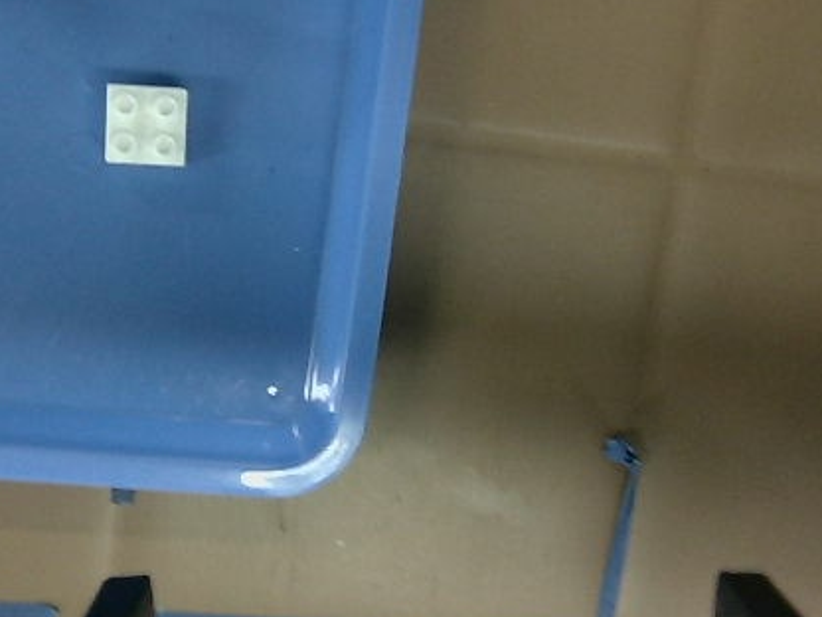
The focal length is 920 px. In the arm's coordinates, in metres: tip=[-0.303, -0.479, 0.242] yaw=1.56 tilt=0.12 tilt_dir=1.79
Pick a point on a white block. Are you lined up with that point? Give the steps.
White block: pixel (145, 113)
Going straight down, the gripper lands at: (335, 346)
Gap right in the image ≈ -0.076 m
Gap up in the image ≈ 0.099 m
Image right, in the arm's axes = (cos(yaw), sin(yaw)) = (cos(1.56), sin(1.56)) = (0.011, 1.000)
Image up, in the arm's axes = (-sin(yaw), cos(yaw)) = (-1.000, 0.011)
Move = gap right × image right + gap up × image up = -0.076 × (0.011, 1.000) + 0.099 × (-1.000, 0.011) = (-0.100, -0.075) m
Target = tip + move = (-0.303, -0.479) + (-0.100, -0.075) = (-0.403, -0.554) m
Length of the move = √((-0.100)² + (-0.075)²) = 0.125 m
Lined up (within 0.02 m)? 0.125 ≥ 0.02, so no
